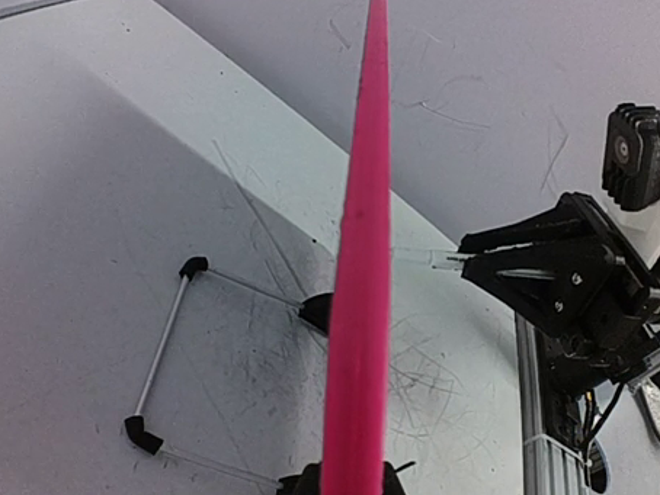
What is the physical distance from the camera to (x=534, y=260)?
25.7 cm

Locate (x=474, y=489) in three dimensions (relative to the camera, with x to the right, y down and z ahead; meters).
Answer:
(0.128, 0.220, 0.398)

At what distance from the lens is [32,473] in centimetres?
20.8

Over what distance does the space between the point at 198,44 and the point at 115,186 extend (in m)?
0.311

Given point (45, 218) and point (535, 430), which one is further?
point (535, 430)

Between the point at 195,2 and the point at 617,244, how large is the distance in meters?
0.619

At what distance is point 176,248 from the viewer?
369 millimetres

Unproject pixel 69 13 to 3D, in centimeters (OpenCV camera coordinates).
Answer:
(-29.6, -25.7, 46.0)

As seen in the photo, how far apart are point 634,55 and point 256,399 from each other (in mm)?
590

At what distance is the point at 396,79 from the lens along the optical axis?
0.617 m

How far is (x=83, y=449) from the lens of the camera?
0.235 m

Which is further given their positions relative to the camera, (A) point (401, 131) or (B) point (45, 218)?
(A) point (401, 131)

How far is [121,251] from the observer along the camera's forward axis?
33.4 centimetres

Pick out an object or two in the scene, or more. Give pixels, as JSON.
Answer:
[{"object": "wire stand", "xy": [163, 352]}]

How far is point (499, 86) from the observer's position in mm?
586

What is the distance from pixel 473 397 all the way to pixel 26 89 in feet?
1.703

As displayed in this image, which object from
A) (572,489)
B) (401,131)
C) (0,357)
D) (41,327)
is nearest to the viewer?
(0,357)

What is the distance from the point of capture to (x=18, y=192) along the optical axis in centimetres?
30.1
